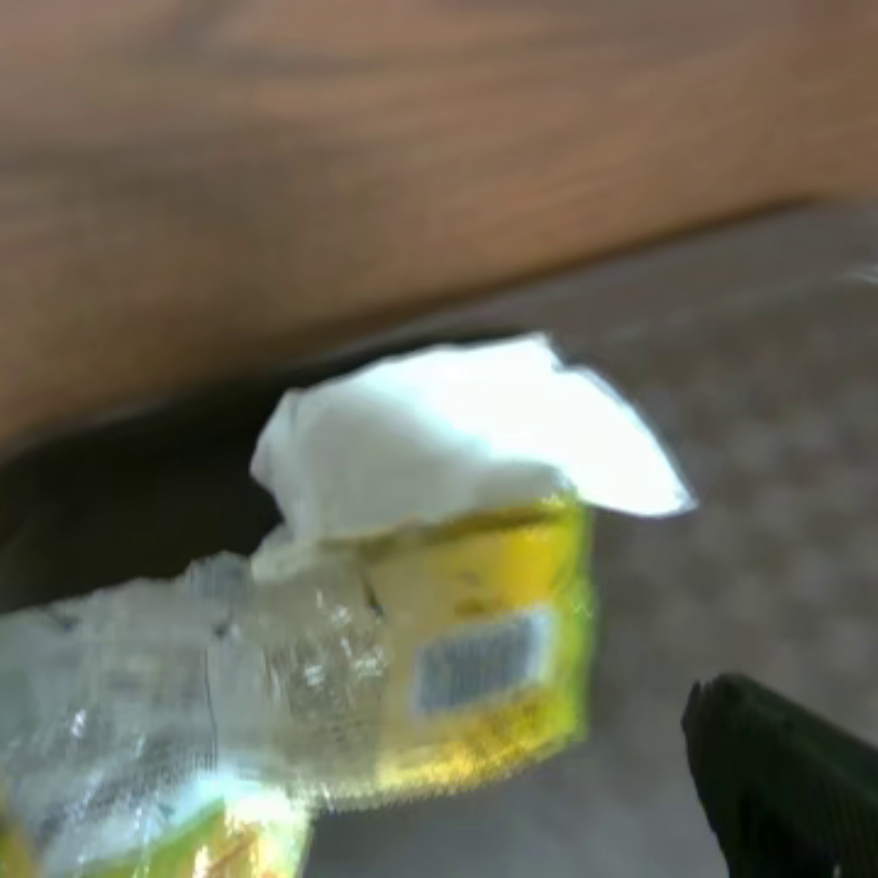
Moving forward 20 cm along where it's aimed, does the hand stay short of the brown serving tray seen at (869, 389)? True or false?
false

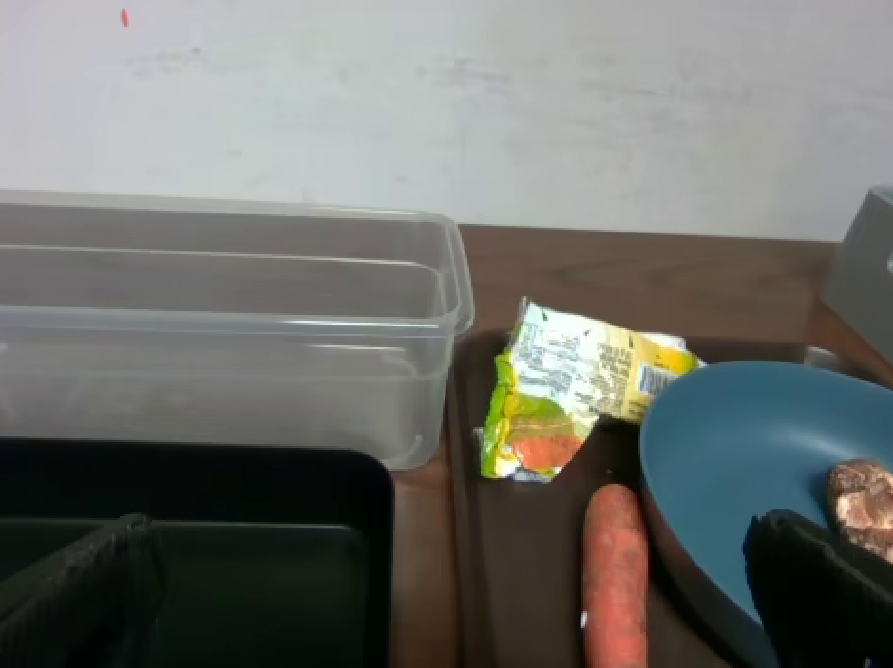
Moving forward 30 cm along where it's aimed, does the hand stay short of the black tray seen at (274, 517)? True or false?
false

